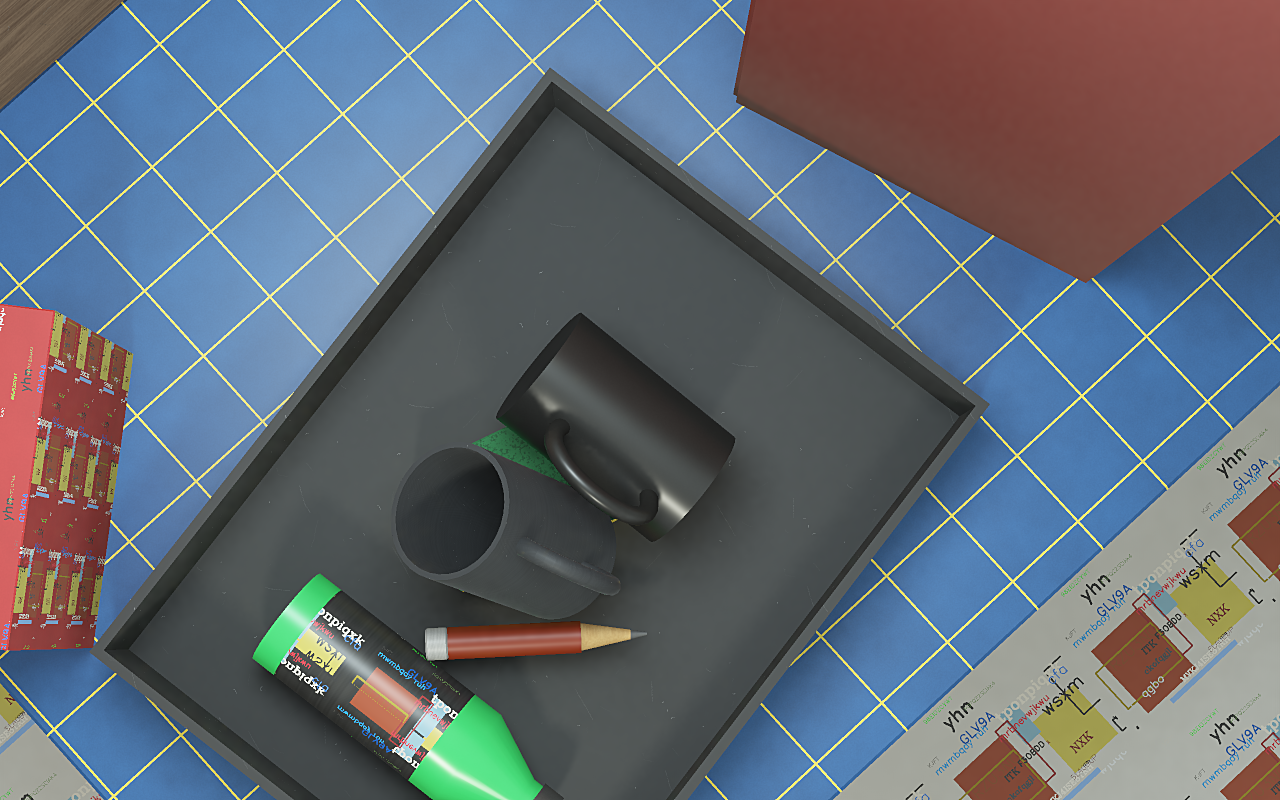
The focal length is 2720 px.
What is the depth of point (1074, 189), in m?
1.343
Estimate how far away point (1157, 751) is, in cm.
228.1
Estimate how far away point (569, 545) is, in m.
1.414
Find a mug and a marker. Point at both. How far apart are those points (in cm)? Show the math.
Mug: at (530, 546), depth ≈ 137.0 cm
Marker: at (520, 639), depth ≈ 147.9 cm
Gap in the image plane ≈ 5.7 cm
Depth gap = 147.9 - 137.0 = 10.9 cm
Straight-line distance = √(gap in the image plane² + depth gap²) = √(5.7² + 10.9²) = 12.3 cm
